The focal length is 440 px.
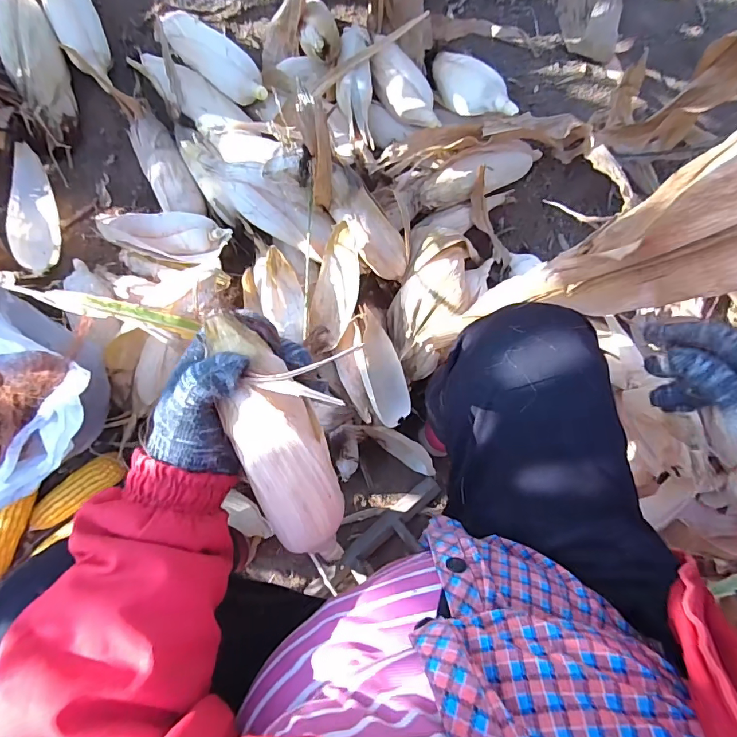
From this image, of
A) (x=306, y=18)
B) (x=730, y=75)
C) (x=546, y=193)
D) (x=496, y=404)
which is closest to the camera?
(x=496, y=404)

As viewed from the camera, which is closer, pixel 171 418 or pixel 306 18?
pixel 171 418

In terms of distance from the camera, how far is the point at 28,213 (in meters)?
0.714

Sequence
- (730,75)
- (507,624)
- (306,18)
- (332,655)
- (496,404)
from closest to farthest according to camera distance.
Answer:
(507,624) → (332,655) → (496,404) → (730,75) → (306,18)

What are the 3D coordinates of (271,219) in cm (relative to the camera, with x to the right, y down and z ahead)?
(-13.7, -21.2, 62.2)

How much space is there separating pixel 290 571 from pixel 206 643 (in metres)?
0.492

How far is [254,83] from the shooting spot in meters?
0.666

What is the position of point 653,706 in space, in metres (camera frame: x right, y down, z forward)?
(0.141, 0.167, 0.217)

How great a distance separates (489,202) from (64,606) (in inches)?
29.27

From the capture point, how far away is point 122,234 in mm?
617

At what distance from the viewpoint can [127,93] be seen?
744 millimetres

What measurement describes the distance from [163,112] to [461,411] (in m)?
0.728

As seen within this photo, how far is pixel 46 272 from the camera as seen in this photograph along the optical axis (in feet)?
2.280

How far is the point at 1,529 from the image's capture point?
663 millimetres

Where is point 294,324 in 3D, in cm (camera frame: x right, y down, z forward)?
(-11.0, -6.5, 65.4)

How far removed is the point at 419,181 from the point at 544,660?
2.092 feet

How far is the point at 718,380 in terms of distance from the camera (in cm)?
36.2

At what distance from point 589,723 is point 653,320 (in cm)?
77.7

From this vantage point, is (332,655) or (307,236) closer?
(332,655)

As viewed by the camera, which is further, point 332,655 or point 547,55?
point 547,55

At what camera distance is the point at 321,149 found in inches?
20.40

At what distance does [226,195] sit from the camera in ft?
2.029

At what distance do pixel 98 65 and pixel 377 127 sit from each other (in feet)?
1.494
